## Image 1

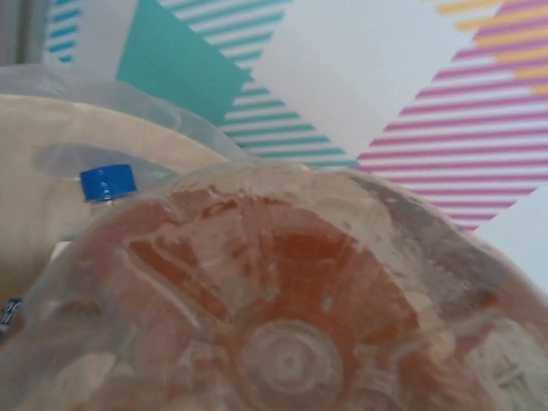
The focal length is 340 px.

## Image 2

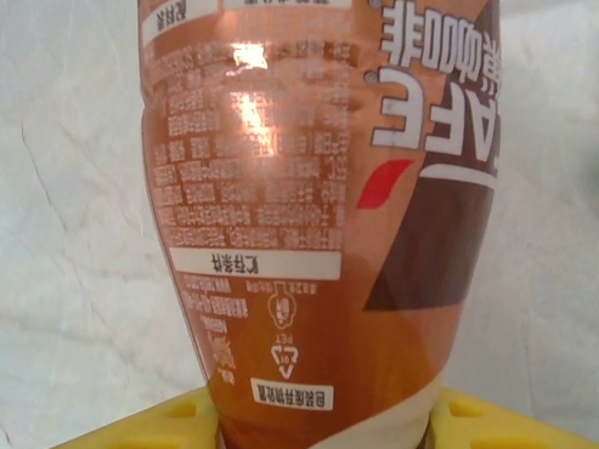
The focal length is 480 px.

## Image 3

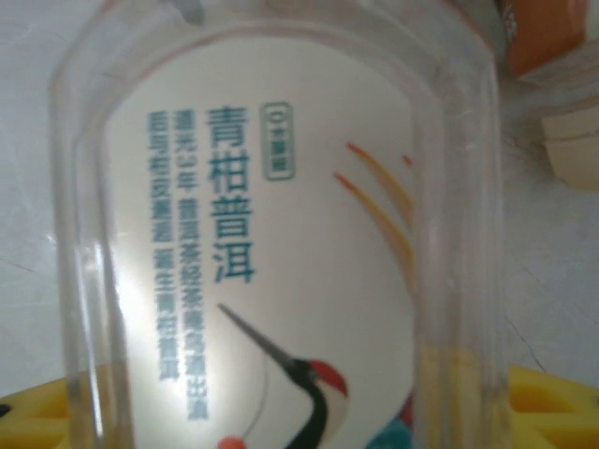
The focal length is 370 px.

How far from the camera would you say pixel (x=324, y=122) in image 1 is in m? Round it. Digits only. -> 0.21
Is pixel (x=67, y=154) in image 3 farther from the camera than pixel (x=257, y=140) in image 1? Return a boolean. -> false
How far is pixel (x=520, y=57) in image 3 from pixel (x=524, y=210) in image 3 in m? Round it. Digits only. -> 0.04
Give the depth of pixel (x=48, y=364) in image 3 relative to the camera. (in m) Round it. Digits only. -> 0.10
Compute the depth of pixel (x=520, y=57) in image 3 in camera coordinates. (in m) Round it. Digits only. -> 0.08
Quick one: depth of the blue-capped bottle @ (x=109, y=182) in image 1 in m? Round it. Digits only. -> 0.20
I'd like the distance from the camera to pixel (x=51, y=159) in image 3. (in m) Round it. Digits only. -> 0.10
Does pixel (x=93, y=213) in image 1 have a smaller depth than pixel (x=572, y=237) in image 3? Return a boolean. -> false
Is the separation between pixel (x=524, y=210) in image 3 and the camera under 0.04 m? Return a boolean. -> false
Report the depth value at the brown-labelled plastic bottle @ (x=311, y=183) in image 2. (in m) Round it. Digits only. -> 0.06
